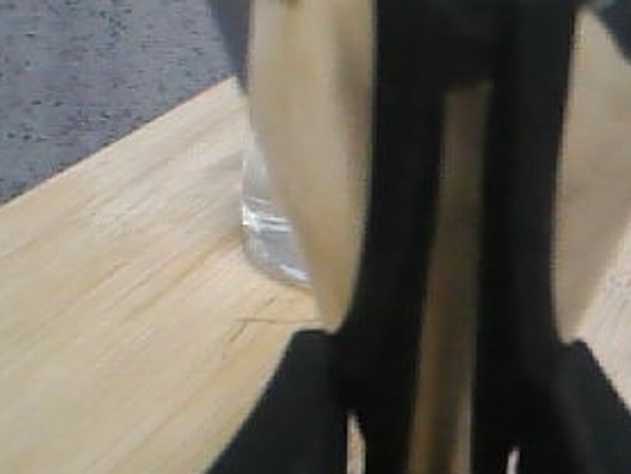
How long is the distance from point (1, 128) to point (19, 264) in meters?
0.09

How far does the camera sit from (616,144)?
75mm

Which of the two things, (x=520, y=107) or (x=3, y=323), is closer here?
(x=520, y=107)

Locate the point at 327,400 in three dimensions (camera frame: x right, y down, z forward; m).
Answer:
(0.001, 0.013, 0.096)

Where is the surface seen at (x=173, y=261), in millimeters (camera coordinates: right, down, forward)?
(-30, 5, 247)

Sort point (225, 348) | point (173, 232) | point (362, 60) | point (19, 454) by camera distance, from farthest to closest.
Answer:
point (173, 232) > point (225, 348) > point (19, 454) > point (362, 60)

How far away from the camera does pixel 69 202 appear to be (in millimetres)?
263

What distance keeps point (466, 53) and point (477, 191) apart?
0.039 ft

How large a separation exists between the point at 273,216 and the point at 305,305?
0.03 metres

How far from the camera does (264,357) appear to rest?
22.3 cm

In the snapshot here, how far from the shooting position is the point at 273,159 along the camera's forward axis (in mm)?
85

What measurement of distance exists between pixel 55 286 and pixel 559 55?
0.606 ft

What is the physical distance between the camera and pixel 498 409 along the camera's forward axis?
0.305 feet

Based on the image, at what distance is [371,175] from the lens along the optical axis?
0.251ft

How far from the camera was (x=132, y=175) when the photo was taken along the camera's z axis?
0.902 feet

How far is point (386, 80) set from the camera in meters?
0.07

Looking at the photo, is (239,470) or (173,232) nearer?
(239,470)

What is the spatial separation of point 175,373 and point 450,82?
0.16 m

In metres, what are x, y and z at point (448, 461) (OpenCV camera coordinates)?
(0.011, 0.018, 0.095)

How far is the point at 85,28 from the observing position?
1.270 ft

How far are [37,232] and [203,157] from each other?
0.05 meters

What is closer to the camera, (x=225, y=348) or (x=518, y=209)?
(x=518, y=209)

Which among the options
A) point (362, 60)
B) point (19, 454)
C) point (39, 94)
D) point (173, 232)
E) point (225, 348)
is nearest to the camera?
point (362, 60)
